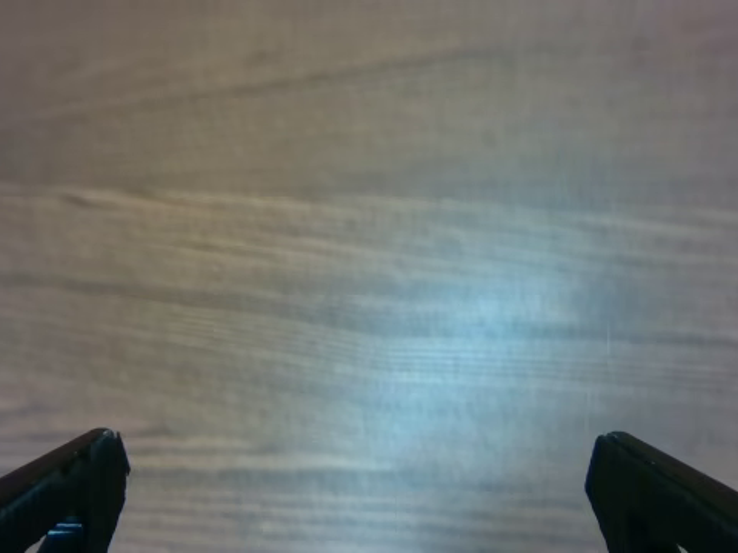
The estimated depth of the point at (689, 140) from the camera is 30.1 centimetres.
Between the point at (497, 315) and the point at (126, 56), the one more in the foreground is the point at (497, 315).
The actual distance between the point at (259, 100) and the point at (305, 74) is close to 4.0 centimetres.
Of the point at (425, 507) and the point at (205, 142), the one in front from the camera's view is the point at (425, 507).
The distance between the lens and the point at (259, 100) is 37.3 centimetres.
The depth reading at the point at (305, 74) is 37.1 centimetres.
